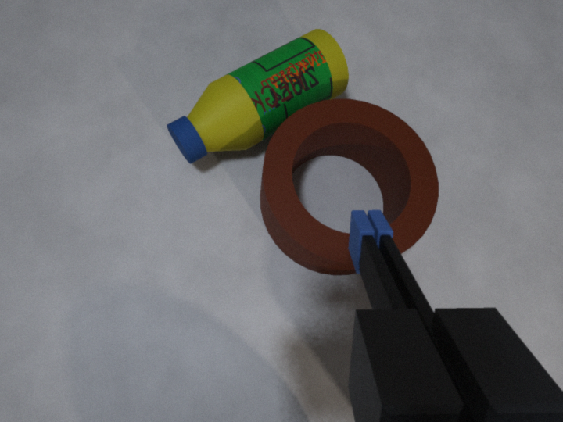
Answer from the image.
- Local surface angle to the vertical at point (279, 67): 89 deg
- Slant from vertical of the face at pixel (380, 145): 0 deg
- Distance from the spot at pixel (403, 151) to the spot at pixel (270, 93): 95 mm
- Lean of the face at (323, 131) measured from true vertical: 0 deg
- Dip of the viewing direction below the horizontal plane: 71 deg
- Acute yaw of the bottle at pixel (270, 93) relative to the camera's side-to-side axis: 36 deg
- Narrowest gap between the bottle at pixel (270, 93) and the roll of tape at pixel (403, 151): 6 mm
